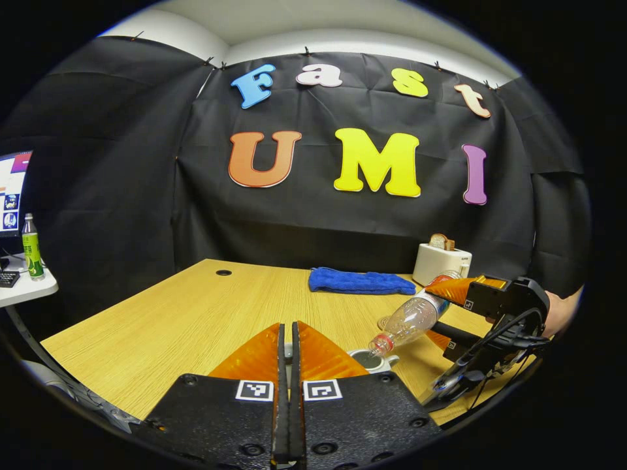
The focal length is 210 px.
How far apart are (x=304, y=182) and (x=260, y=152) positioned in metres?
0.242

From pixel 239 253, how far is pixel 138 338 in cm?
59.3

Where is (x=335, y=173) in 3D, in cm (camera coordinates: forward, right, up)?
(74.9, 8.6, 26.2)

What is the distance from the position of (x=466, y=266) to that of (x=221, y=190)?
0.931 m

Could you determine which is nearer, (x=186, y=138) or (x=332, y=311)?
(x=332, y=311)

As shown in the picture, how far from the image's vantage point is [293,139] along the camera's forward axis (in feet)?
2.529

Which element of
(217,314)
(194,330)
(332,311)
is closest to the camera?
(194,330)

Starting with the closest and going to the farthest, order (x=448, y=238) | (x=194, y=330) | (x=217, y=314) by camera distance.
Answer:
(x=194, y=330) → (x=217, y=314) → (x=448, y=238)

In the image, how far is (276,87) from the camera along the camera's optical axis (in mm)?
766

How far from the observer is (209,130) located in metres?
0.754

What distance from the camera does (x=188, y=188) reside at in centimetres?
77.3

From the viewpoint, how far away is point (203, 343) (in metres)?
0.261

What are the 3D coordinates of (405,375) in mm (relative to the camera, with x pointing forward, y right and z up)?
(222, 147, -235)

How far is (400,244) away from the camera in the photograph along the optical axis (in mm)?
734

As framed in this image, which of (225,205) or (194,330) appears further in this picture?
(225,205)

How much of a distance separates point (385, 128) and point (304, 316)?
817 mm

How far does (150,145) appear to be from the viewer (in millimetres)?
580

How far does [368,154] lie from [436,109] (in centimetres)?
49.8

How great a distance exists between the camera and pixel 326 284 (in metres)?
0.580

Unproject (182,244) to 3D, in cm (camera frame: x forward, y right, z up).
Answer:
(79.0, -57.5, -4.5)

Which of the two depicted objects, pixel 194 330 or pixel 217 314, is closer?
pixel 194 330

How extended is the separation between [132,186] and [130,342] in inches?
26.67

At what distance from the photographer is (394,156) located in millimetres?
716
